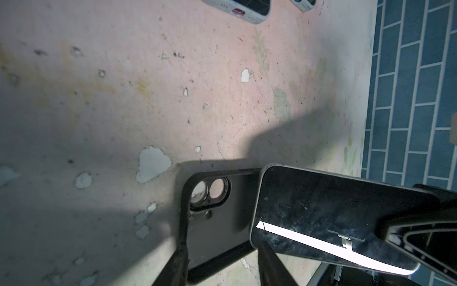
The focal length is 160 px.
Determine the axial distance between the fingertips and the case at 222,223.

3.2cm.

